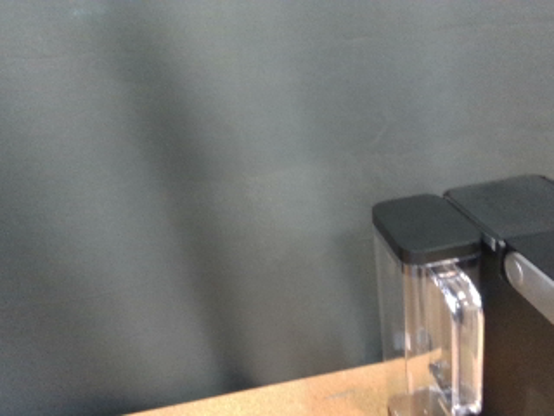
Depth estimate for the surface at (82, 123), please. The surface at (82, 123) sits about 60.9 cm away.
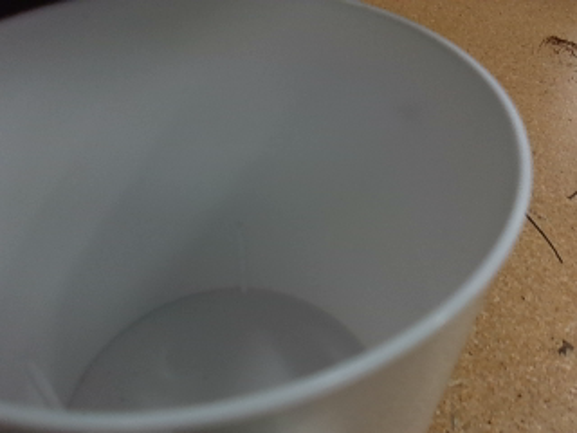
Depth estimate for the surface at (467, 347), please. The surface at (467, 347) sits about 22.6 cm away.
